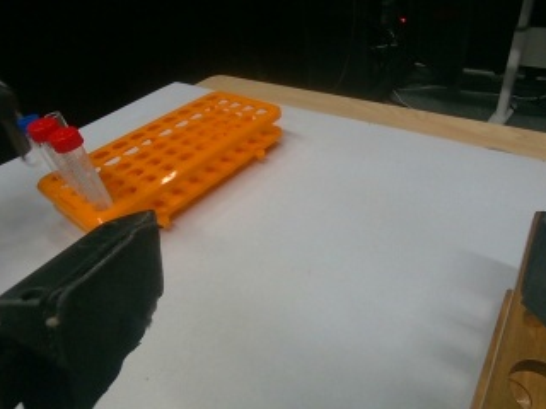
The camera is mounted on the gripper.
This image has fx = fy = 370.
What's the straight distance from the surface at <193, 29> over to the surface at <434, 239>, in cm? Digits only.
143.7
How far are the surface at <435, 24> and the surface at <74, 360> from each other, in cm? Digits only.
197.8
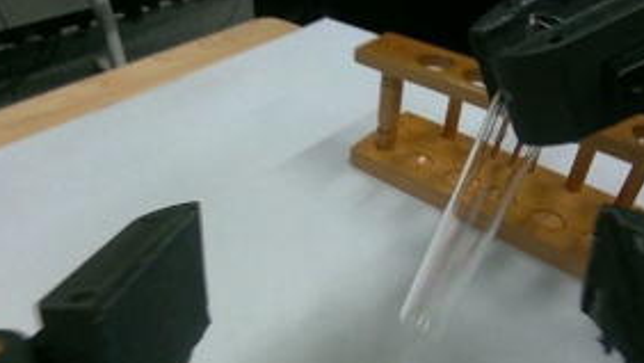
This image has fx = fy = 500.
What's the straight distance from the surface at <537, 90> over to the surface at <320, 158>, in cm? Digits only.
26.1
How far are the surface at <361, 60> and the surface at <145, 329> from each other, in cm? Digits only.
24.7
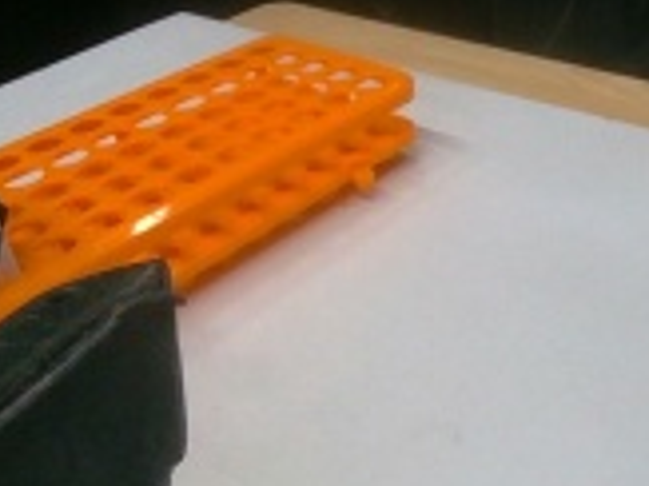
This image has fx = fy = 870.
What's the straight distance from the surface at <623, 336> over to the surface at <312, 244>, in cm? Digits only.
16.1
How far are the surface at <543, 185> and the surface at <531, 272> from each other, in cm? Digits only.
7.4
